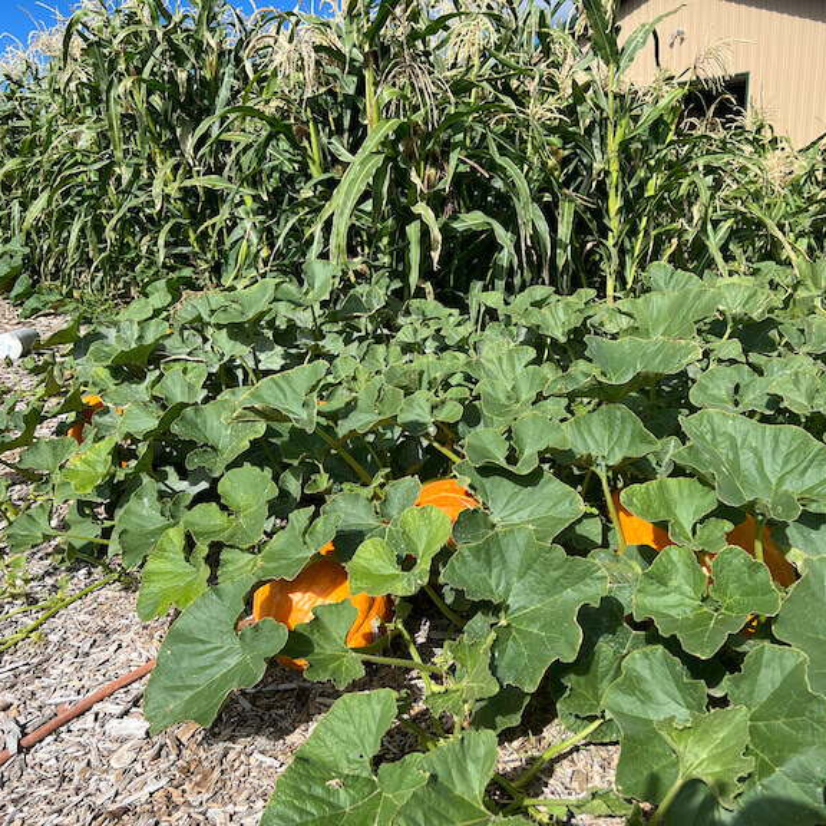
the orange pumpkin at <733, 538> observed depth: 190cm
the orange pumpkin at <733, 538> longest visible dimension: 35cm
